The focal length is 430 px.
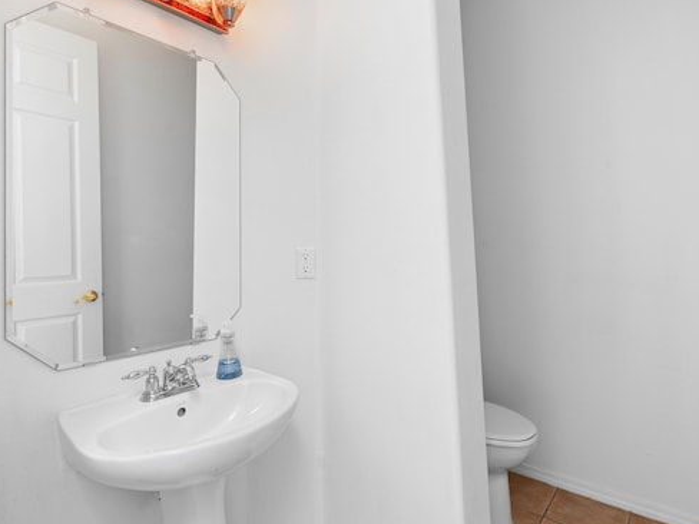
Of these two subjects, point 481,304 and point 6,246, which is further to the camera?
point 481,304

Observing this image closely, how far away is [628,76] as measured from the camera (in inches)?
69.3

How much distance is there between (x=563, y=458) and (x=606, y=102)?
170cm

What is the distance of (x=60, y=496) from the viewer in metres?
1.05

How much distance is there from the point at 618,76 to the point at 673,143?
1.27 feet

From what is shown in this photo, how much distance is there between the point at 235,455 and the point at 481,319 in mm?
1692

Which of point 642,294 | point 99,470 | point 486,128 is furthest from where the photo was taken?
point 486,128

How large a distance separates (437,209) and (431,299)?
0.25 m

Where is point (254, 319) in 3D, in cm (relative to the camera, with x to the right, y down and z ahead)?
(-30, 18, 140)

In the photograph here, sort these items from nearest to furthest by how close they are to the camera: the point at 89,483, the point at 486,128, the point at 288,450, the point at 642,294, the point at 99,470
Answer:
1. the point at 99,470
2. the point at 89,483
3. the point at 288,450
4. the point at 642,294
5. the point at 486,128

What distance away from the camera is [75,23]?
1054 mm

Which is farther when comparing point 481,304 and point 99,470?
point 481,304

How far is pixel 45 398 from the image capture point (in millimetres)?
1023

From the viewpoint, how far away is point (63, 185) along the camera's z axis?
1057mm

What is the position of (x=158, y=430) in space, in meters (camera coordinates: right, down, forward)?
(-0.45, 0.40, 1.09)

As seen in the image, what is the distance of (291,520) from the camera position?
1490 mm

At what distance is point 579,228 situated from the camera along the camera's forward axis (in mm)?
1938

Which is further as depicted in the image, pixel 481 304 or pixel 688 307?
pixel 481 304

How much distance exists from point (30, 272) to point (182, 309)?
0.36 metres

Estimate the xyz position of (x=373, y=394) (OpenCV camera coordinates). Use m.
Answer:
(0.08, 0.42, 1.38)

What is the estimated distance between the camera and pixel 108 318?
1.14 metres

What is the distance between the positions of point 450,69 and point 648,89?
113 cm

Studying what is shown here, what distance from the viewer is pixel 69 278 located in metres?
1.08
